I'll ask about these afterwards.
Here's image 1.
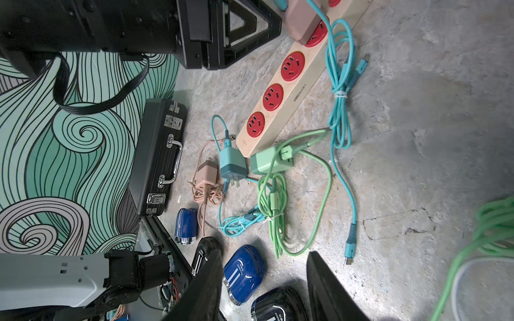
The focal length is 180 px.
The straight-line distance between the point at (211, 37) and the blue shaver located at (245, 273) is 262 millimetres.
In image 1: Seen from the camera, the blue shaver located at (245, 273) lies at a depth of 249 millimetres.
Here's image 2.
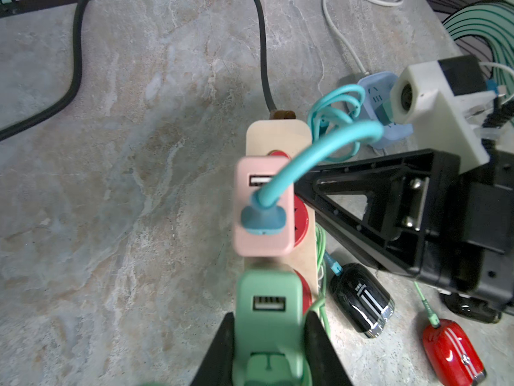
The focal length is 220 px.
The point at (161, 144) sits 255 millimetres from the camera.
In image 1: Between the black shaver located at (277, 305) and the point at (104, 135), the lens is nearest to the black shaver located at (277, 305).
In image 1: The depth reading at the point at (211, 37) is 144 millimetres.
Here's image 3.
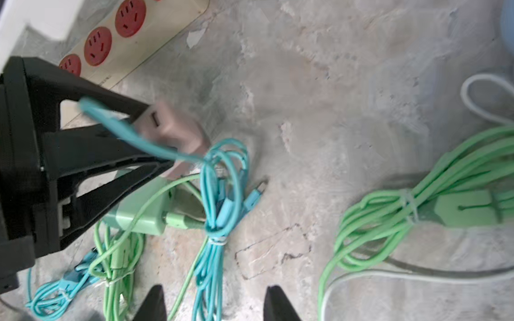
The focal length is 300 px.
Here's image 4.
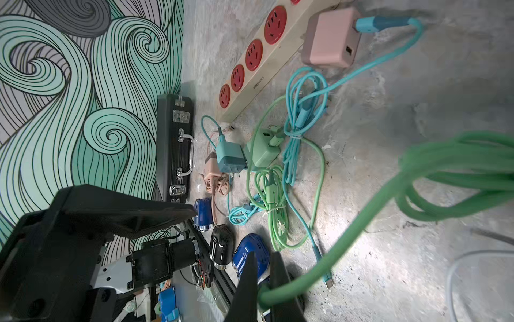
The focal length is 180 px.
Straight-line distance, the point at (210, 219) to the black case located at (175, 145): 219 millimetres.
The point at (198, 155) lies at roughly 490 millimetres from the camera.
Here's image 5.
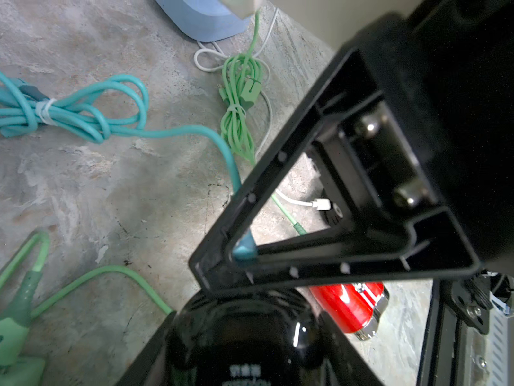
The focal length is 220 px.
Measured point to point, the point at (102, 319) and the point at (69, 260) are 40 millimetres apart.
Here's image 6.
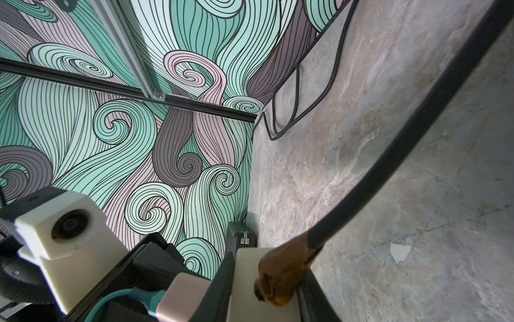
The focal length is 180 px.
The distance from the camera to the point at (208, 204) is 690 millimetres.
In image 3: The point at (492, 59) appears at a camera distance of 190 millimetres.
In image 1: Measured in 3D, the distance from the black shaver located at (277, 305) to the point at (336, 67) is 263 millimetres.
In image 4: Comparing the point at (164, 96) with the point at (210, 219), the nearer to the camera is the point at (210, 219).
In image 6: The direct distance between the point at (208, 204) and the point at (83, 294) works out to 551 millimetres.
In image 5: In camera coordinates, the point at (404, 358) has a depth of 212 millimetres.
